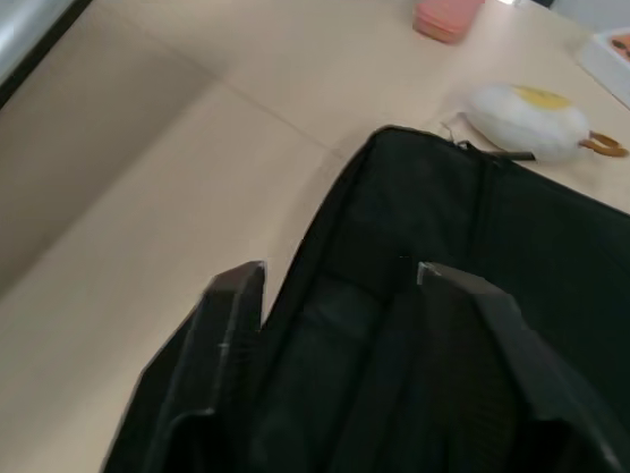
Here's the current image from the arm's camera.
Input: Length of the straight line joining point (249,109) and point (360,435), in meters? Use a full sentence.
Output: The vector from point (249,109) to point (360,435) has a length of 0.232 m.
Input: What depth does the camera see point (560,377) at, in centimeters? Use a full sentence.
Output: The estimated depth of point (560,377) from the camera is 6.3 cm.
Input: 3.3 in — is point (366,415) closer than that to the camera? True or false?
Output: false
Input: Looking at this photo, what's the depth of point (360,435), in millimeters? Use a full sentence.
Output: In this image, the depth of point (360,435) is roughly 201 mm.
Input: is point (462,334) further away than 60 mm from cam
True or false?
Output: true
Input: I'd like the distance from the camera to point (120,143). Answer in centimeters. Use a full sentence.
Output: The camera sees point (120,143) at a depth of 27.8 cm.
